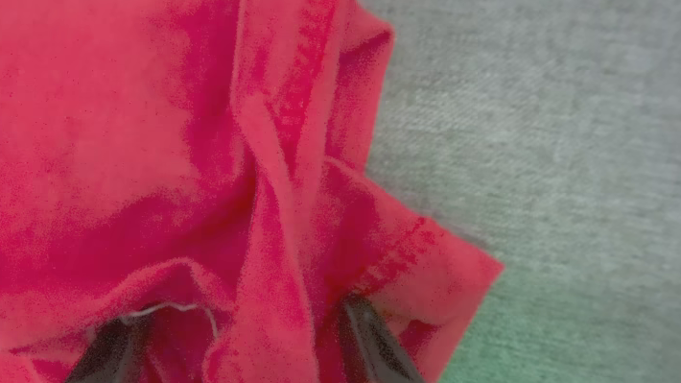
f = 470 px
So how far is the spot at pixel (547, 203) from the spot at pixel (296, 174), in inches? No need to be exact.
2

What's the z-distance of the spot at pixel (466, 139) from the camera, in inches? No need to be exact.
4

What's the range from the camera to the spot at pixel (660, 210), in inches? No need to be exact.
4

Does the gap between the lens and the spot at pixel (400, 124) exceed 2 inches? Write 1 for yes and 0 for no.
1

